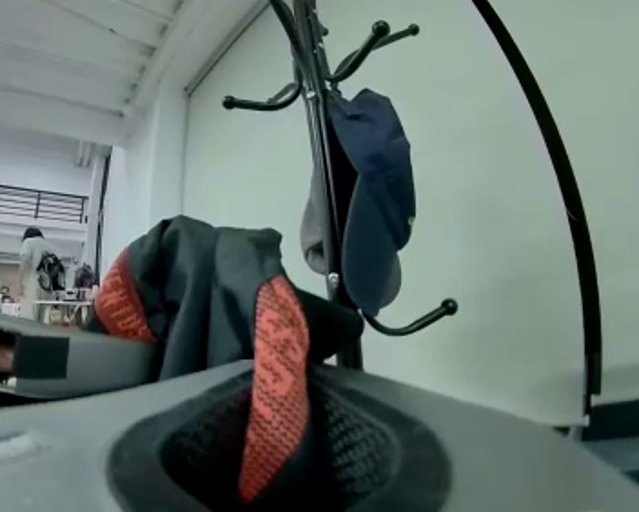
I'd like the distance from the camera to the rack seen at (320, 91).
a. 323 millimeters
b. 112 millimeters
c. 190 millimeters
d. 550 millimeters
a
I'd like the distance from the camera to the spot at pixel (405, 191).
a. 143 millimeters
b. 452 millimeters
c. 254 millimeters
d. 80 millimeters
c
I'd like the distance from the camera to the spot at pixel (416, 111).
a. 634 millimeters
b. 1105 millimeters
a
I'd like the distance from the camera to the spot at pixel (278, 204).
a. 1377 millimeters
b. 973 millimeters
b
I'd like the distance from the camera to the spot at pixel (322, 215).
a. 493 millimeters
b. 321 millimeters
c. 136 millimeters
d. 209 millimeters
b
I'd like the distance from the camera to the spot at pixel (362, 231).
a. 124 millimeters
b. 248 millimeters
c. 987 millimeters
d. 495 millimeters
b
